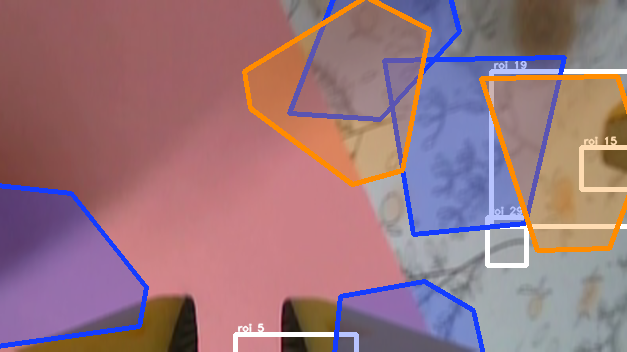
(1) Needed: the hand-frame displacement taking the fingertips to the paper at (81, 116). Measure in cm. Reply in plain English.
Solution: The hand-frame displacement from the fingertips to the paper at (81, 116) is 3.2 centimetres left, 1.5 centimetres up and 4.1 centimetres forward.
